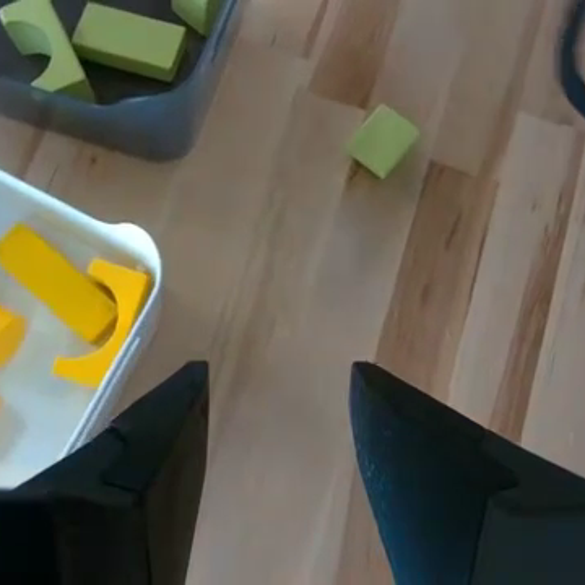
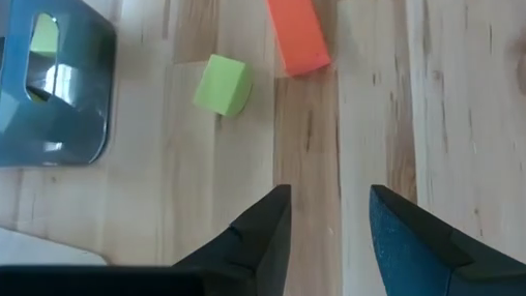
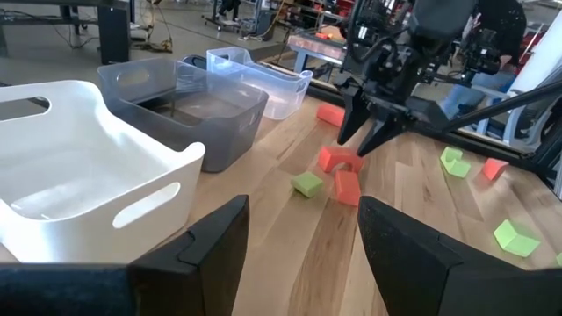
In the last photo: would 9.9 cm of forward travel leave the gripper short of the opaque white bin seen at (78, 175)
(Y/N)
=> Y
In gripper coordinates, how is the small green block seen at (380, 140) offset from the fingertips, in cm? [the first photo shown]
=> 7 cm right, 4 cm up, 22 cm forward
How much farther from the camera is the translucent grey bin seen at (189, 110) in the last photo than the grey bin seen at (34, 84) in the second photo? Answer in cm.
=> 30 cm
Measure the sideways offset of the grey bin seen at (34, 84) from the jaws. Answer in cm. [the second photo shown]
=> 17 cm left
